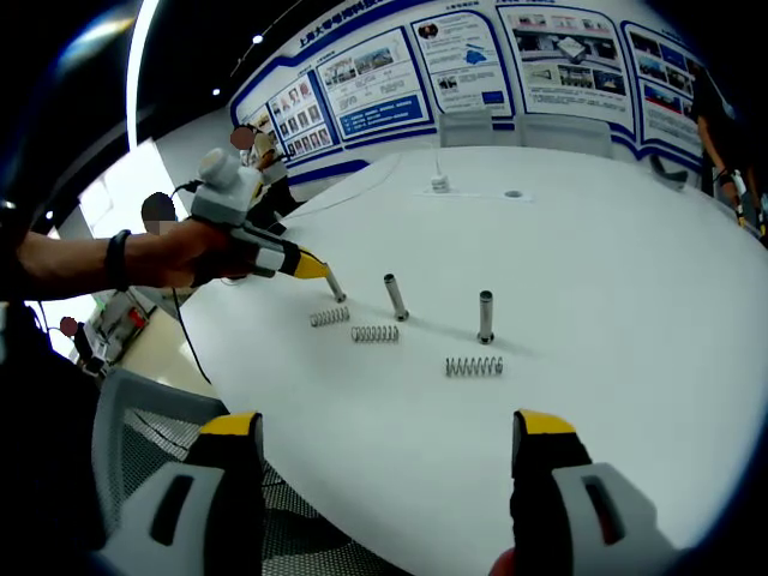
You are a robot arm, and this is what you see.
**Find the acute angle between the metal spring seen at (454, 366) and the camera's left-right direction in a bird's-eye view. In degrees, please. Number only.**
13

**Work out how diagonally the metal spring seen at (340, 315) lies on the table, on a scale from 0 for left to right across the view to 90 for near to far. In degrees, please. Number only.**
2

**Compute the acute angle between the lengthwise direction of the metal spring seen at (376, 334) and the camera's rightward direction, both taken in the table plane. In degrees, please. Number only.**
11

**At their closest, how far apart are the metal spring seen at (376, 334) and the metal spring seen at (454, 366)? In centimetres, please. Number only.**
6.2

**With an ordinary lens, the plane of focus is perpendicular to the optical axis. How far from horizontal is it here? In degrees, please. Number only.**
53

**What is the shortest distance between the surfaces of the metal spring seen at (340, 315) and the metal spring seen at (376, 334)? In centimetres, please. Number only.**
2.9

